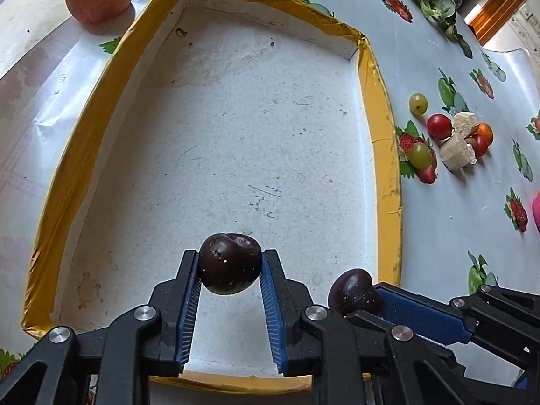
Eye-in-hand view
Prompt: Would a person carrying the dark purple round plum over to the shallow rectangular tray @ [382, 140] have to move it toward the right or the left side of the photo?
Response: right

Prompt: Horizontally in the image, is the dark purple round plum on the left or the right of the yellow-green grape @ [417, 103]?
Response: left

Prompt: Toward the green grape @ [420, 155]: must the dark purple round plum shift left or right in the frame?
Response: right

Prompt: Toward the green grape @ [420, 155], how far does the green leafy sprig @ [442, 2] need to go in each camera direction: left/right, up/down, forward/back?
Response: 9.2 inches to the left, then 12.8 inches down, then 5.2 inches back

